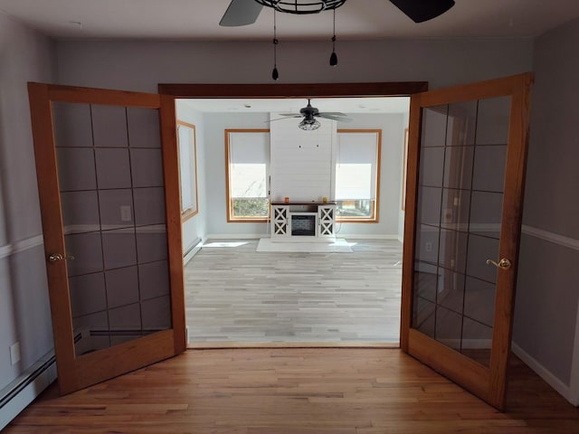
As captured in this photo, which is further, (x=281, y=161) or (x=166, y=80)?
(x=281, y=161)

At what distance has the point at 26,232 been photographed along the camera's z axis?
2.46 m

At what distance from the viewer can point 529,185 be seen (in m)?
2.79

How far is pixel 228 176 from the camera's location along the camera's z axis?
737 centimetres

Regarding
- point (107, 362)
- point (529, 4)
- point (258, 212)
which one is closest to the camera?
point (529, 4)

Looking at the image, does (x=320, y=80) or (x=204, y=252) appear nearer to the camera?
(x=320, y=80)

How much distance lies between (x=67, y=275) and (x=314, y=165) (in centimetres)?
530

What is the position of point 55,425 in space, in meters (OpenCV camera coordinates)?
(-1.40, 1.25, 2.19)

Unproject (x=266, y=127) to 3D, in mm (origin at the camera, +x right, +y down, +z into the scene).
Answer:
(-459, -1772, 7273)

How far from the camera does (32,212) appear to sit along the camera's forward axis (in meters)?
2.52

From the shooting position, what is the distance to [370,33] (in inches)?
103

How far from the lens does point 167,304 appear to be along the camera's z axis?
292 centimetres

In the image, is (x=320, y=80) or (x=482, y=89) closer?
(x=482, y=89)

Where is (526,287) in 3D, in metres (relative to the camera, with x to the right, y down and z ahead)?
(1.84, 0.55, 2.84)

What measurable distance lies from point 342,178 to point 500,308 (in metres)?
5.35

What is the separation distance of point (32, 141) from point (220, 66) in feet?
4.66

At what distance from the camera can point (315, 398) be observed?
2426 millimetres

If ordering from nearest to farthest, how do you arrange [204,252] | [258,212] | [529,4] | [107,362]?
1. [529,4]
2. [107,362]
3. [204,252]
4. [258,212]

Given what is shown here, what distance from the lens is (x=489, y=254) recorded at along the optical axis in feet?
8.55

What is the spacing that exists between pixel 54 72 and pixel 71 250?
4.37ft

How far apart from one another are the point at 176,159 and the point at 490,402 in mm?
2701

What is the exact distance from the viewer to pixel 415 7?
1508 mm

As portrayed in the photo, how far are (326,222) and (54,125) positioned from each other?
17.1ft
